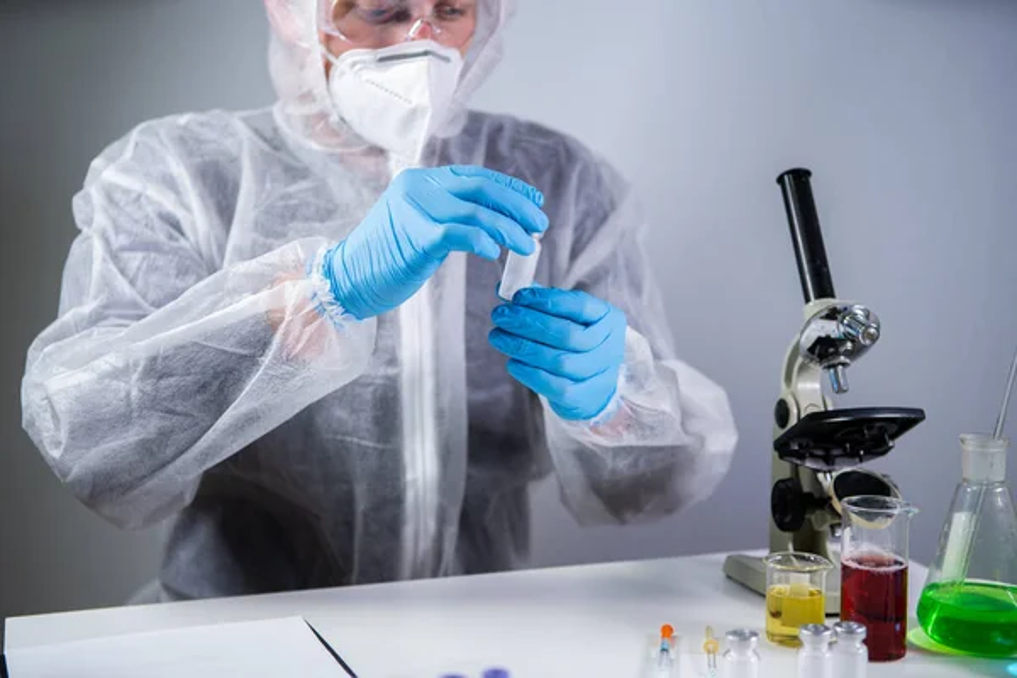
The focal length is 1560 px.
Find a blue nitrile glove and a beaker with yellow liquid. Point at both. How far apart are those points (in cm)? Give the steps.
Blue nitrile glove: pixel (429, 233), depth ≈ 115.5 cm
Beaker with yellow liquid: pixel (794, 595), depth ≈ 114.2 cm
Offset in the image plane ≈ 37.7 cm
Depth offset = 115.5 - 114.2 = 1.3 cm
Distance = √(offset in the image plane² + depth offset²) = √(37.7² + 1.3²) = 37.7 cm
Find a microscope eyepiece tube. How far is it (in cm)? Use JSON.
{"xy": [805, 234], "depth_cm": 126.9}
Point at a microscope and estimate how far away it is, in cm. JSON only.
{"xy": [812, 414], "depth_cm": 115.8}
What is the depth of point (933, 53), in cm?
159.9
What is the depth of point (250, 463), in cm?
139.9
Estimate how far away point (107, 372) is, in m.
1.216
